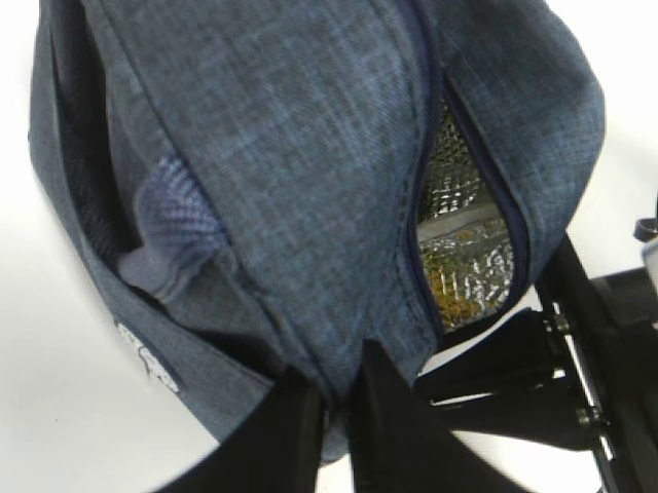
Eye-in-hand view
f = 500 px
Judging from the image, how far is the surface at x=265, y=138 from the navy lunch bag at x=299, y=185? Measure in m. Round it. Return JSON.
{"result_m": 0.01}
Judging from the image, how far is the surface at x=98, y=387 from the surface at x=298, y=388? Measure in m. Round it. Return JSON.
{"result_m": 0.19}
Judging from the image, how far is the surface at x=215, y=472 from the surface at x=630, y=55? Measure in m. Round it. Return JSON.
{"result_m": 0.52}
Judging from the image, how far is the surface at x=38, y=370 from the surface at x=403, y=422? Measure in m. Round it. Return JSON.
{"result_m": 0.22}
depth from camera for the surface at x=98, y=387
Measure in m. Round it. Return JSON.
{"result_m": 0.24}
Who is nearer to the camera, the surface at x=215, y=472 or the navy lunch bag at x=299, y=185? Return JSON.
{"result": "surface at x=215, y=472"}
Depth of the surface at x=265, y=138 from the viewer? Measure in m. Round it. Return JSON.
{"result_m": 0.10}
how far away is the surface at x=630, y=55 from the camera in this shot
Measure in m. Round it. Return JSON.
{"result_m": 0.46}
